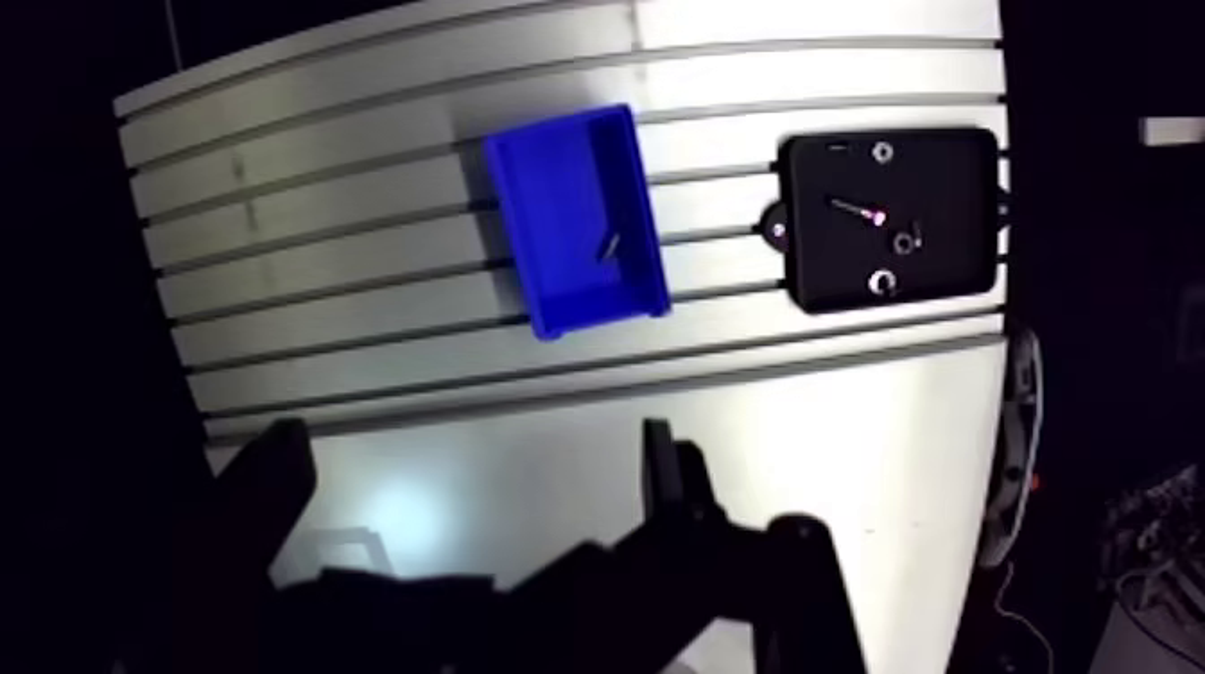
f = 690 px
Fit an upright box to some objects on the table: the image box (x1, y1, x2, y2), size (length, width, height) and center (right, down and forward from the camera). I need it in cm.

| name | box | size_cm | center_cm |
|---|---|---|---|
| blue plastic bin | [486, 106, 671, 341] | [16.0, 11.0, 5.9] | [-1.9, -8.6, 51.7] |

